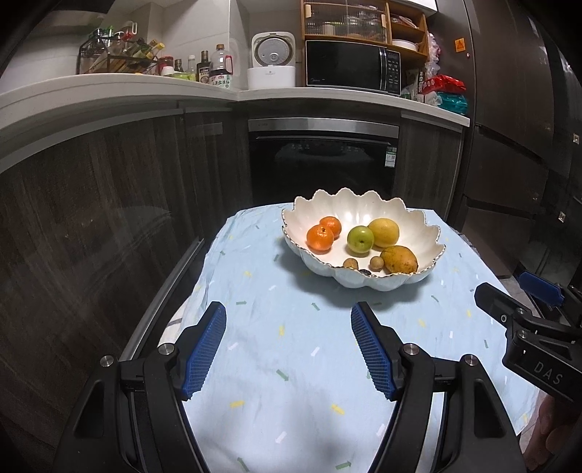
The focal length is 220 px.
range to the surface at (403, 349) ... 7.2 centimeters.
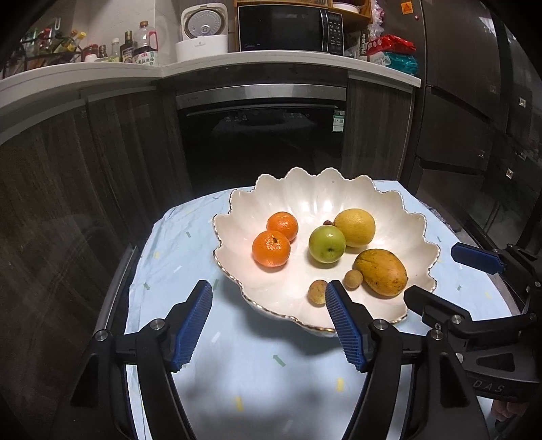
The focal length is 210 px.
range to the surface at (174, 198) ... 68.0 centimeters.
